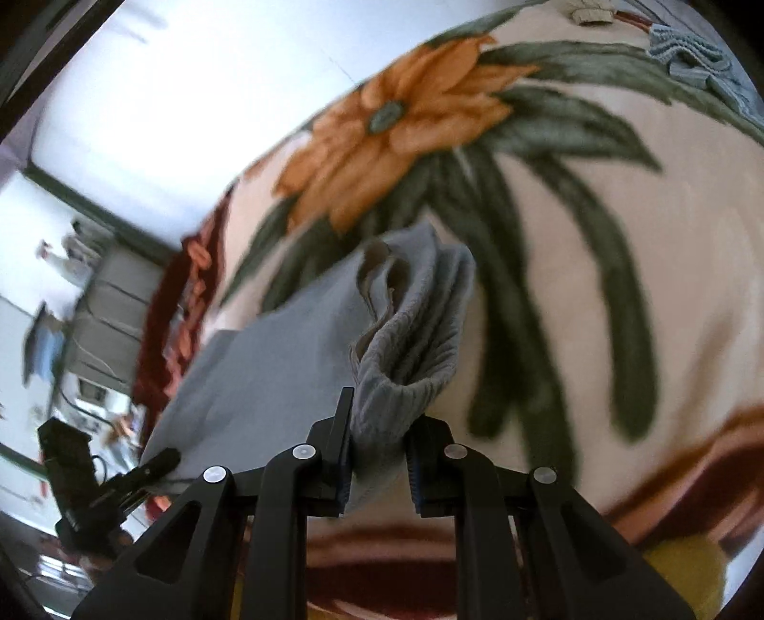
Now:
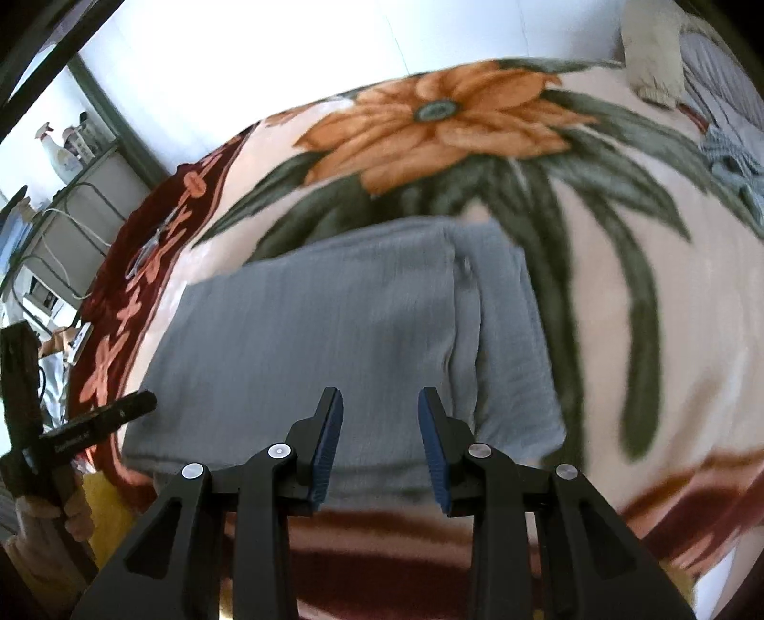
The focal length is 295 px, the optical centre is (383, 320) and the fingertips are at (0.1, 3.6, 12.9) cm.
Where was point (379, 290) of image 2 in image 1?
[348, 318]
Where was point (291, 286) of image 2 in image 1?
[283, 331]
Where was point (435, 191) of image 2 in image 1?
[389, 213]
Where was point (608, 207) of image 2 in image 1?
[559, 166]
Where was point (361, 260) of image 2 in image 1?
[331, 294]
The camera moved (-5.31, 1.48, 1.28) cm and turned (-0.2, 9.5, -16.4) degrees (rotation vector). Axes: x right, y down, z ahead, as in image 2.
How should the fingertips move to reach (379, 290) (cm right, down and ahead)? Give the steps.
Same point in image 1: (348, 318)
Lens distortion: small
With the camera's turn undone = (348, 318) rotated by (0.2, -9.5, 16.4) degrees = (300, 300)
Parallax in x = 300 - 379 = -79 px
Pixels from centre = 300 - 383 = -83 px
Depth = (focal length × move right - pixels from centre × move ahead) / parallax = (295 × (-5.31) - (-83) × 1.28) / (-79) = (-1566.45 - (-106.24)) / (-79) = -1460.21 / (-79) = 18.5 cm
Right of the camera = (x - centre x) × depth / focal length = (379 - 383) × 18.5 / 295 = -0.3 cm
Down from the camera = (y - centre y) × depth / focal length = (290 - 320) × 18.5 / 295 = -1.9 cm
Offset = (right, down, depth) - fingertips = (-0.3, -1.9, 18.5) - (0.1, 3.6, 12.9) = (-0.4, -5.5, 5.6) cm
Between the fingers? no
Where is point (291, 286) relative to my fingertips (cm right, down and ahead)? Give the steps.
Same point in image 1: (283, 331)
Lens distortion: small
With the camera's turn undone = (283, 331) rotated by (0.2, -9.5, 16.4) degrees = (227, 293)
Parallax in x = 227 - 291 = -64 px
Pixels from centre = 227 - 383 = -156 px
Depth = (focal length × move right - pixels from centre × move ahead) / parallax = (295 × (-5.31) - (-156) × 1.28) / (-64) = (-1566.45 - (-199.68)) / (-64) = -1366.77 / (-64) = 21.4 cm
Right of the camera ≈ -6.9 cm
Down from the camera ≈ -2.6 cm
Offset = (right, down, depth) - fingertips = (-6.9, -2.6, 21.4) - (0.1, 3.6, 12.9) = (-7.0, -6.2, 8.5) cm
Between the fingers? no
